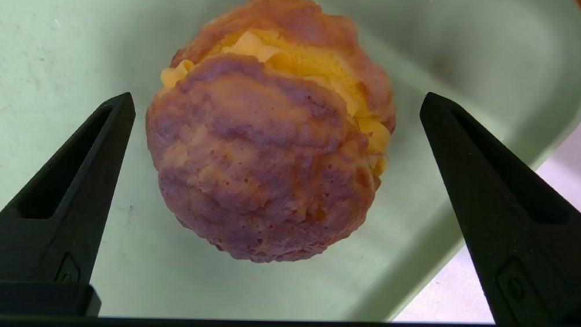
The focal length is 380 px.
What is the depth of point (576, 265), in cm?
6.3
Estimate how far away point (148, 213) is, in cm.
15.1
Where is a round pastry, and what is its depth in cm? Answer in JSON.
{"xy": [270, 115], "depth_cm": 7.8}
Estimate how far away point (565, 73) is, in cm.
12.1
